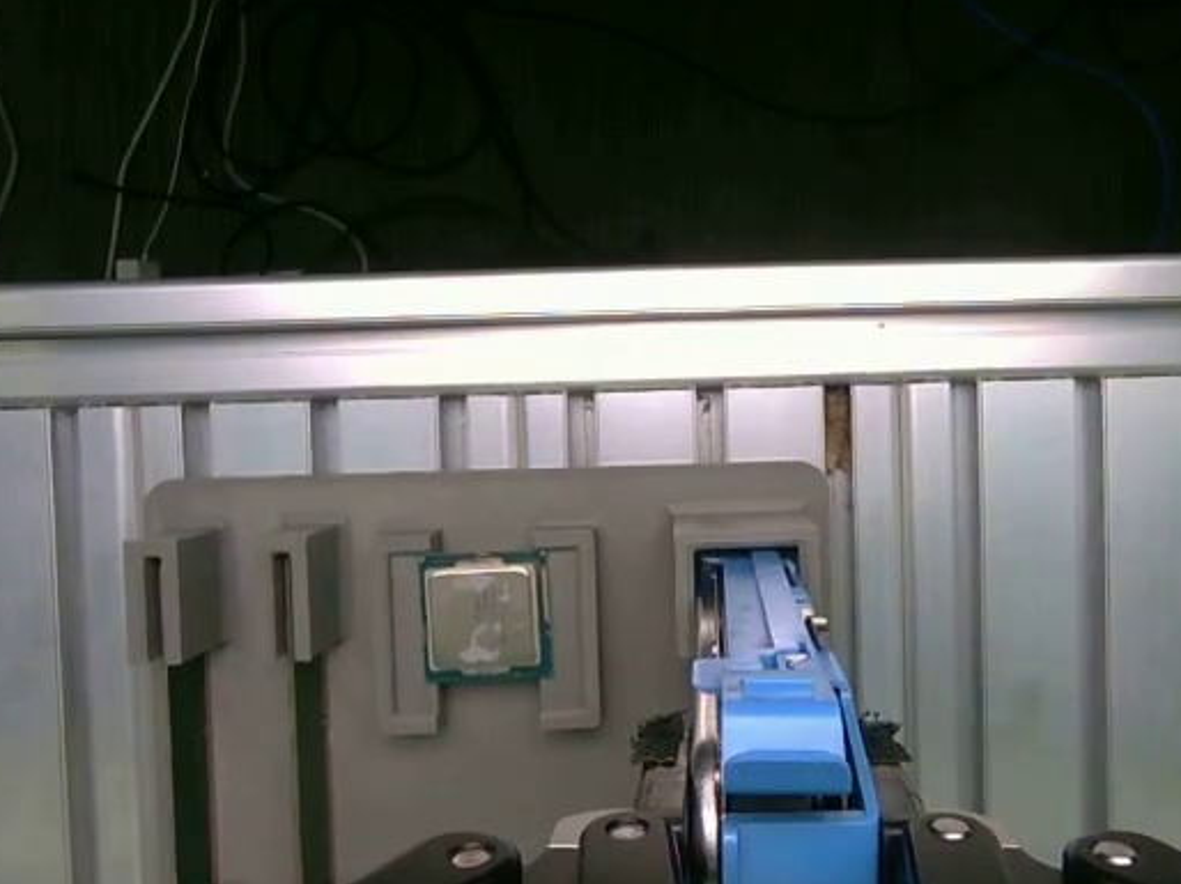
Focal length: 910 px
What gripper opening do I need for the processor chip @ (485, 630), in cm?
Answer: around 3.4 centimetres
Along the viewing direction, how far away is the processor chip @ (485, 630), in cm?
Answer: around 26.2 centimetres
